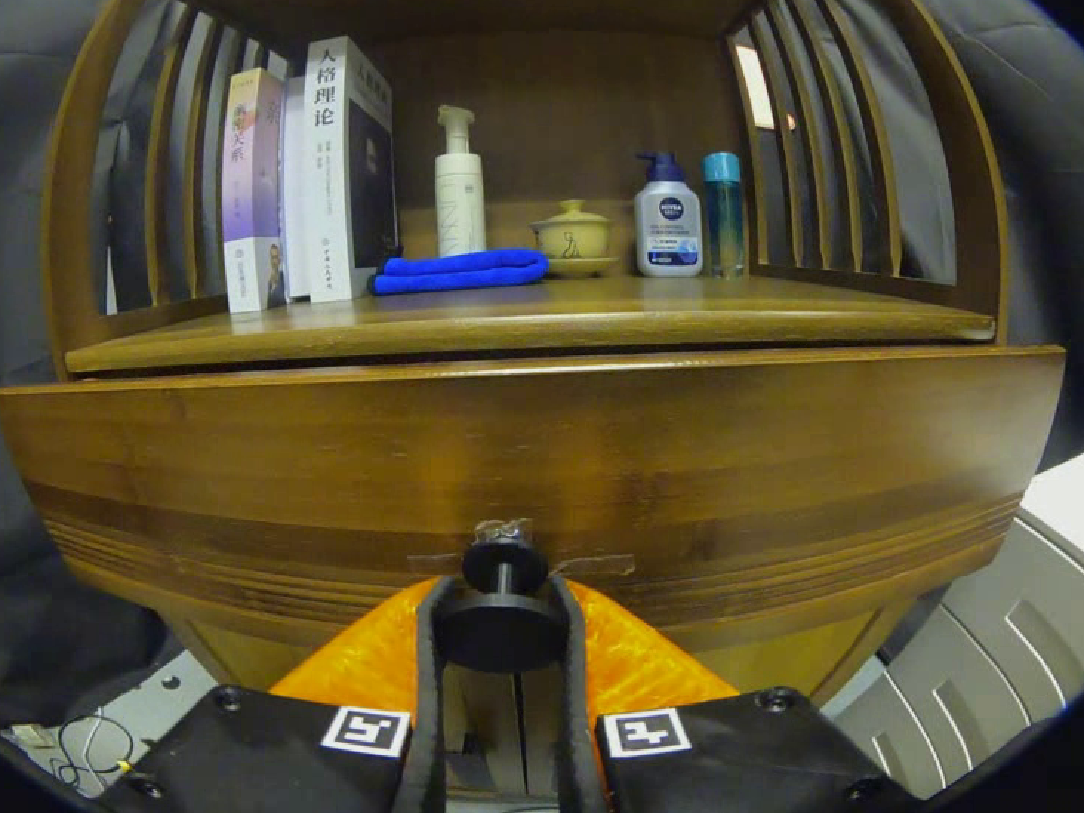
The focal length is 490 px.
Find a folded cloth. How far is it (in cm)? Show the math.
Location: (461, 271)
Edge pixels: (374, 278), (550, 264)
Apparent span = √((550 − 374)² + (278 − 264)²) = 177 px
Real span ≈ 13.4 cm
Depth = focal length × real span / apparent span = 490 × 13.4 / 177 = 37.1 cm
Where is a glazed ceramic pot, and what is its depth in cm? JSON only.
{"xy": [572, 234], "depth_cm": 40.5}
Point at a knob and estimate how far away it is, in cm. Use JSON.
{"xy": [502, 612], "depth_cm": 11.5}
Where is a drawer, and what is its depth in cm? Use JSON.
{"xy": [524, 464], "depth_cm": 15.9}
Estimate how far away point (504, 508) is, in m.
0.163
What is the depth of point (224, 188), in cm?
29.1
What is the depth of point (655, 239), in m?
0.408
